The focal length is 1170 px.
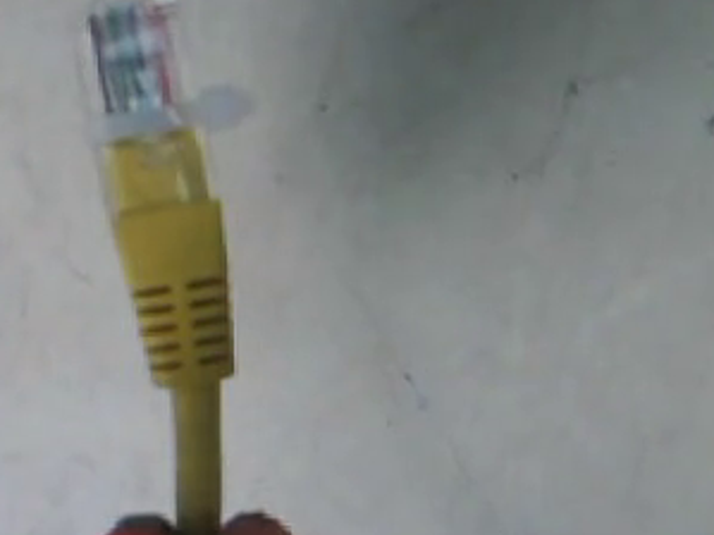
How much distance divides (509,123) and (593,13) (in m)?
0.017

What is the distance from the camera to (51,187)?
0.159m

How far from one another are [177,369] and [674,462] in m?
0.084

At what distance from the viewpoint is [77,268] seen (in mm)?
162

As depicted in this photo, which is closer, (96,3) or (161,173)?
(161,173)

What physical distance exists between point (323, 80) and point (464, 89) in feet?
0.061

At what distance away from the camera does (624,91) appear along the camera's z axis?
160 mm

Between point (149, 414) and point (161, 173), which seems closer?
point (161, 173)

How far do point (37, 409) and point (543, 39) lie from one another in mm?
86

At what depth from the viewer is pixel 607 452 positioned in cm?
16.9

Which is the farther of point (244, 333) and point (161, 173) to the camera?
point (244, 333)

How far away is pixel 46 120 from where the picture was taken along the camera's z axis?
15.7 cm

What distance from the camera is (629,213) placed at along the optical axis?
163 mm

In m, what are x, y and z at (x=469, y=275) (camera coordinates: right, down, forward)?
(0.015, 0.001, 0.164)

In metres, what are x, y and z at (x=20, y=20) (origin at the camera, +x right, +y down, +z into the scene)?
(-0.045, -0.033, 0.155)

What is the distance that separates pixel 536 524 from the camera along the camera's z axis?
0.171 m

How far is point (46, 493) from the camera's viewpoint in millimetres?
169

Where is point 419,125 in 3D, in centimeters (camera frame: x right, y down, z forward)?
(0.8, -1.9, 16.0)

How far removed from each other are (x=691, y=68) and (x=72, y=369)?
92mm

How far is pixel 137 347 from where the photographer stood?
0.164 metres
